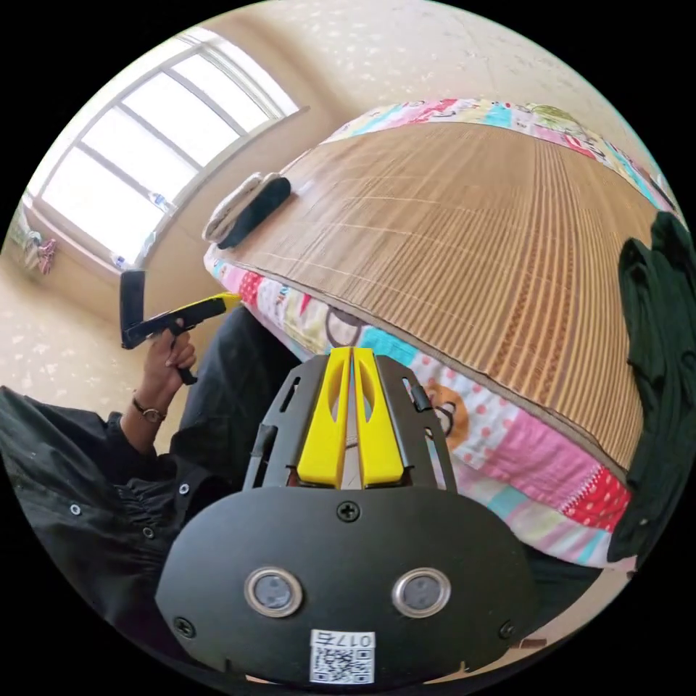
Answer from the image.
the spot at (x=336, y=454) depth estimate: 6.5 cm
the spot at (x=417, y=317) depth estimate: 19.9 cm
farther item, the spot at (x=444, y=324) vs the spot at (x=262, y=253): the spot at (x=262, y=253)
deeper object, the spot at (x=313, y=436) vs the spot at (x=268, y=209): the spot at (x=268, y=209)
